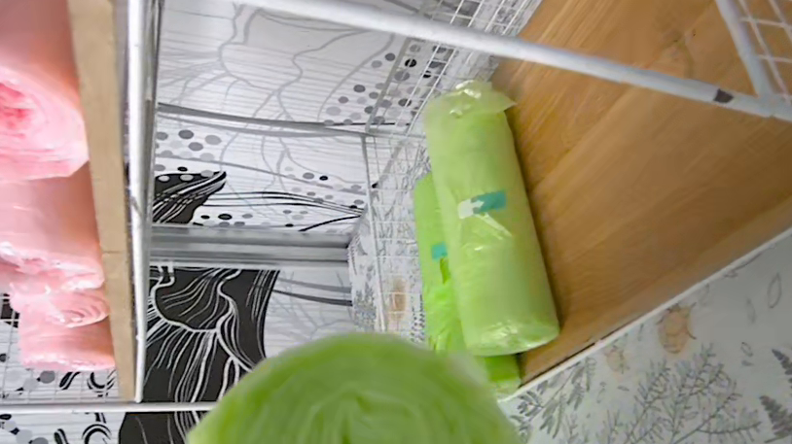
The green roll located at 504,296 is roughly 2 inches across.
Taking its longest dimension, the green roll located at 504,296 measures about 6 inches.
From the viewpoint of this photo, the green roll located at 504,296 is 14 inches away.
